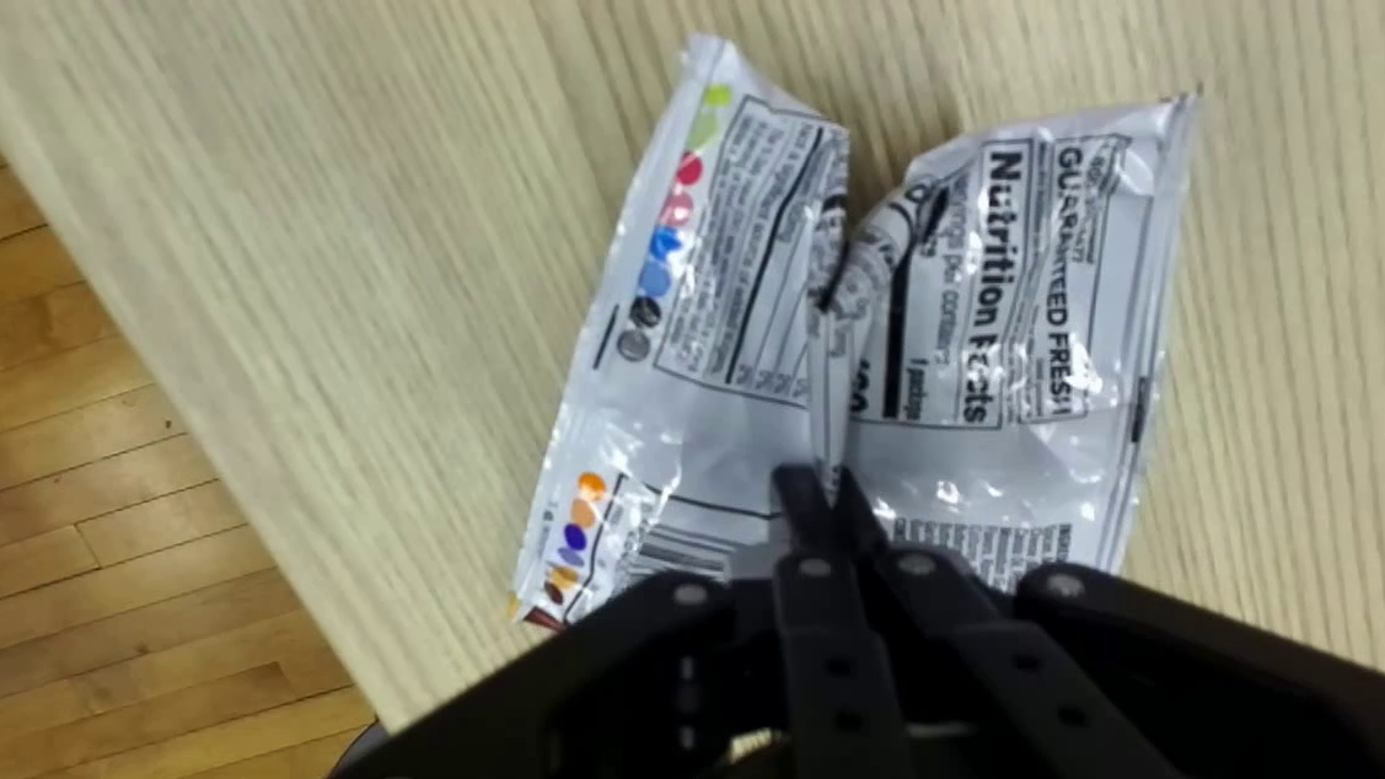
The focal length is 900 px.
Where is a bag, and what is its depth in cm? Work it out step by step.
Position in the image: (706, 447)
Opposite edges: (587, 320), (808, 384)
Apparent size = √((808 − 587)² + (384 − 320)²) = 230 px
Actual size ≈ 4.3 cm
Distance from the camera = focal length × actual size / apparent size = 900 × 4.3 / 230 = 16.8 cm
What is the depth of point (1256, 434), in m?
0.192
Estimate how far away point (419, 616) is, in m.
0.209
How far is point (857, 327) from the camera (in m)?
0.160
